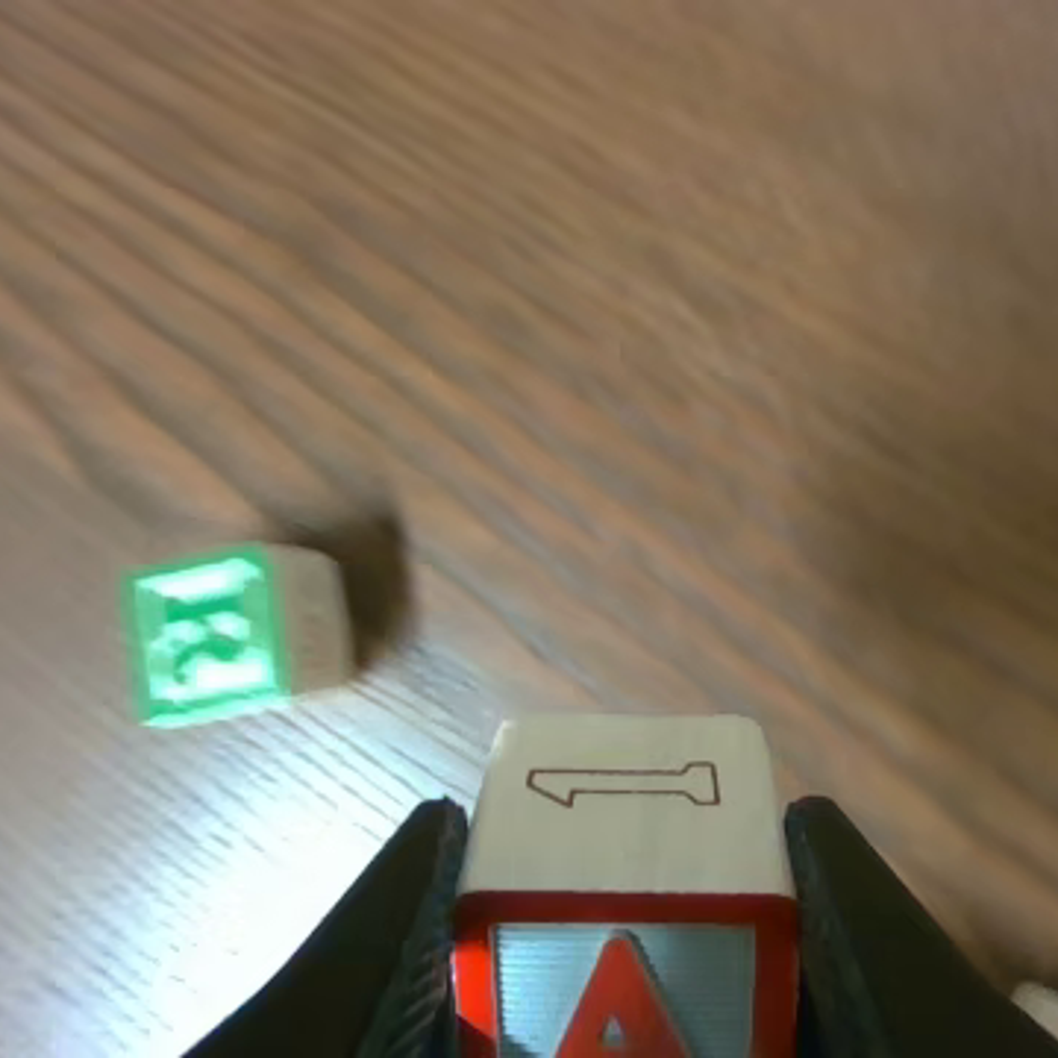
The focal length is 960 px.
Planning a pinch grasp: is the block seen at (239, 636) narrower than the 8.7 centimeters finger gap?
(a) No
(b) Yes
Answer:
(b) Yes
